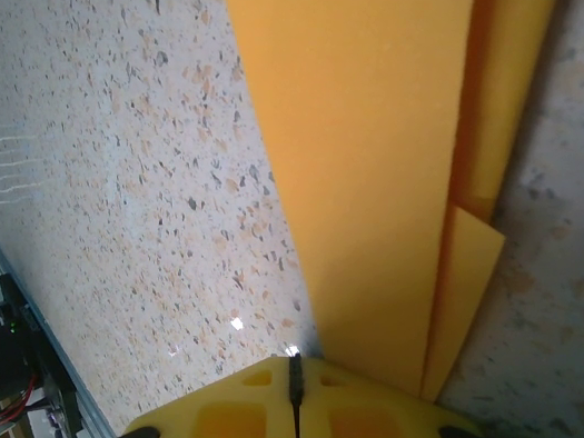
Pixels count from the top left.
Tell me which of the paper @ 368,148 and the surface at 11,279 sits nearer to the lens.
paper @ 368,148
Depth-wise, how much farther is the surface at 207,40 than the surface at 525,195, in centimeters? Number only.
3.9
Range to the surface at 289,97, in centimeters? Number only.
7.2
Is the surface at 121,324 or is the surface at 441,290 the farther one from the camera?
surface at 121,324
Does the surface at 299,16 sit beyond the 9 centimeters mark from the camera?
No.
